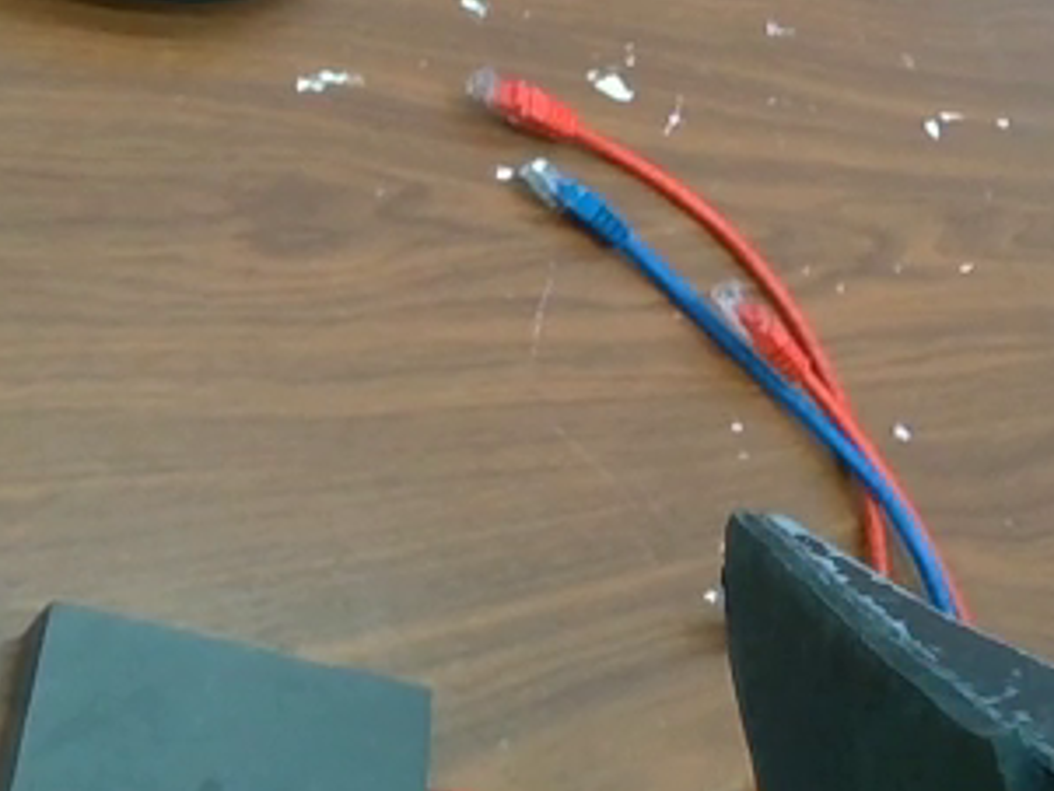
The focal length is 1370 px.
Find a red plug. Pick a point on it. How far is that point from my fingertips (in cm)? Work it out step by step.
Where the fingertips would meet: at (335, 541), depth ≈ 14.8 cm
Red plug: at (509, 96), depth ≈ 48.6 cm
Forward = object depth − fingertip depth = 48.6 − 14.8 = 33.8 cm
Right of the fingertips ≈ 4.3 cm
Down from the fingertips ≈ -10.2 cm
Total distance = √(forward² + right² + down²) = √(33.8² + 4.3² + (-10.2)²) = 35.6 cm
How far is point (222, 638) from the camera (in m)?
0.33
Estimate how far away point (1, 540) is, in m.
0.34
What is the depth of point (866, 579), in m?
0.12
